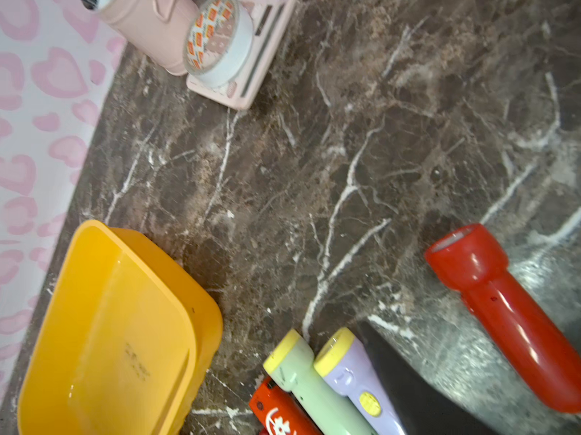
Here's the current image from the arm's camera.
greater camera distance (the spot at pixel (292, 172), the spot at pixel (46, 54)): the spot at pixel (46, 54)
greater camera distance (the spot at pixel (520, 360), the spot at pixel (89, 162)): the spot at pixel (89, 162)
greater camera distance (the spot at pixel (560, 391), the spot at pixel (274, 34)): the spot at pixel (274, 34)
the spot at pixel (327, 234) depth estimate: 0.26 meters
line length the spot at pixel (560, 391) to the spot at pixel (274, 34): 0.38 meters
